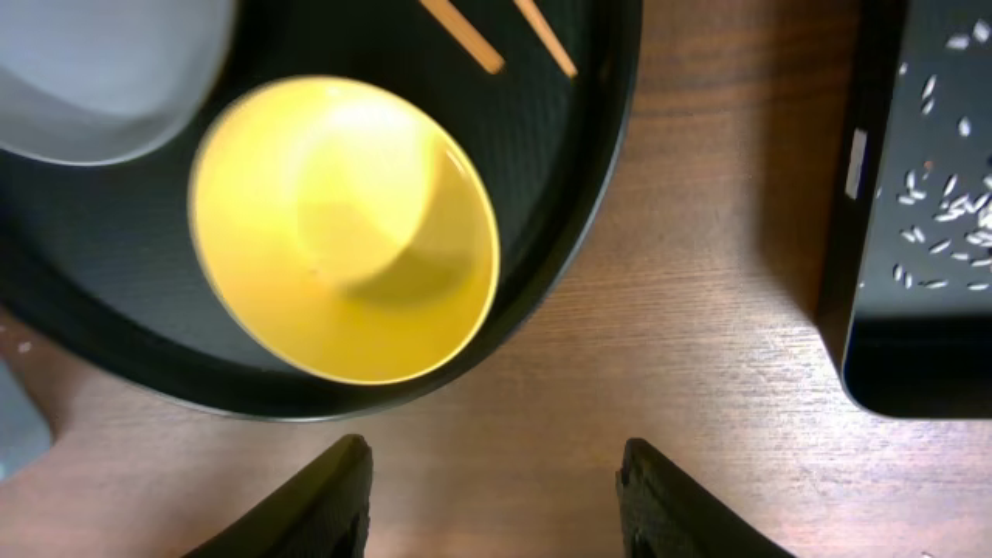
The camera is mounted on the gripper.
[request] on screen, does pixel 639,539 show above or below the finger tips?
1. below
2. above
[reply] 1
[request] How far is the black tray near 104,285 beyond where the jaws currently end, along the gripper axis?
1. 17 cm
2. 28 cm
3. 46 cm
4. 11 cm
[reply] 1
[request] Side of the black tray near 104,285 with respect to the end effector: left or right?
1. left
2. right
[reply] 1
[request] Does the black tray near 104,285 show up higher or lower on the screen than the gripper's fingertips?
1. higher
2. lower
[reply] 1
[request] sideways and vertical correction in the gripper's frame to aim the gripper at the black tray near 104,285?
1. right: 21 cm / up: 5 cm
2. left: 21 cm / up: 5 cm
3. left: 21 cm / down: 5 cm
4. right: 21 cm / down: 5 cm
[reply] 3
